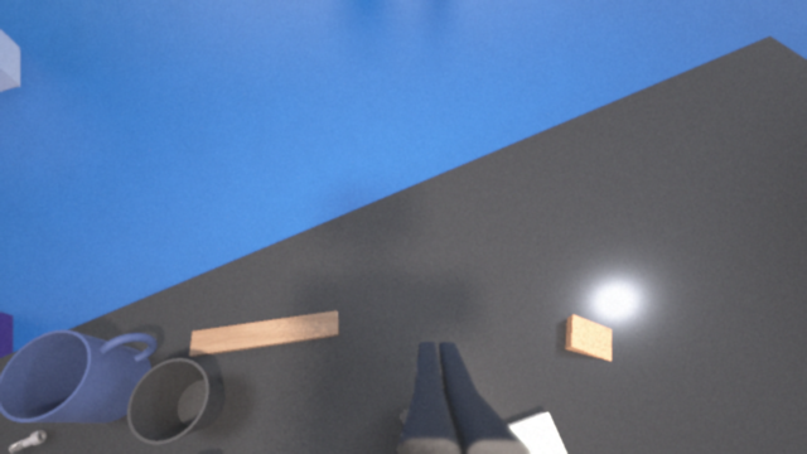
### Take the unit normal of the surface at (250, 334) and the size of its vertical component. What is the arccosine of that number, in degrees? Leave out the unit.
0

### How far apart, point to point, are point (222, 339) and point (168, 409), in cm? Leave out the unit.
10

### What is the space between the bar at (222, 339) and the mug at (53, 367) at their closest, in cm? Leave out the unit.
4

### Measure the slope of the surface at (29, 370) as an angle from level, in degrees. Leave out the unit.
90

